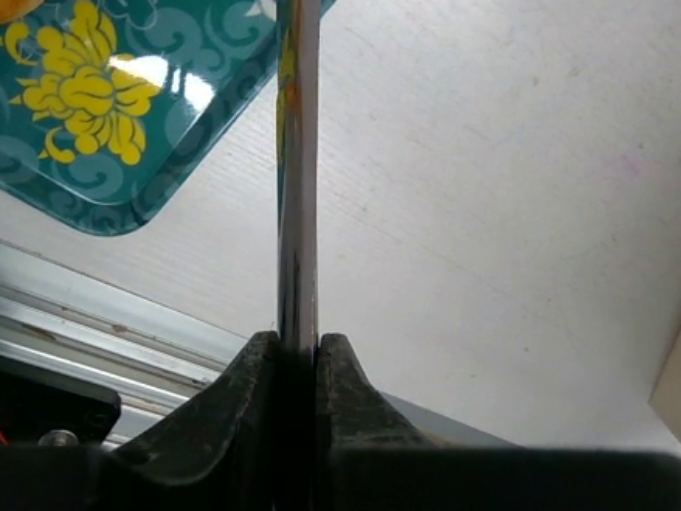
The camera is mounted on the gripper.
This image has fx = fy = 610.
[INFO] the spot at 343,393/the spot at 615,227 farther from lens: the spot at 615,227
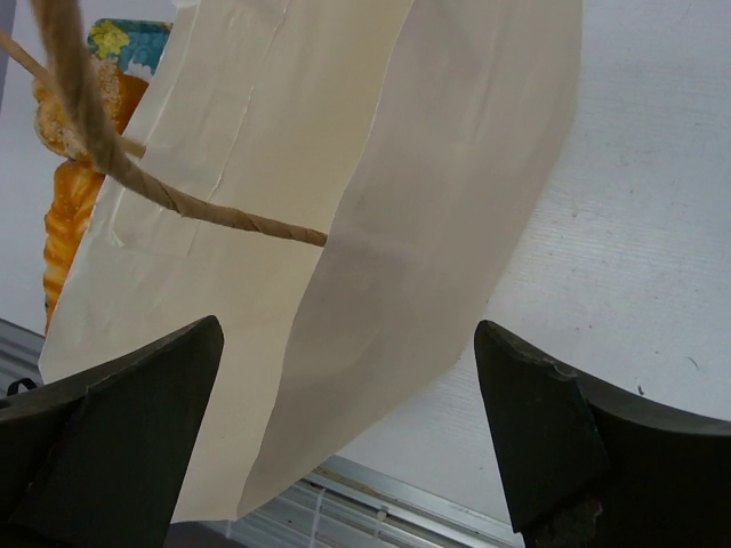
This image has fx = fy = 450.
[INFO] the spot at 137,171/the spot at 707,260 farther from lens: the spot at 707,260
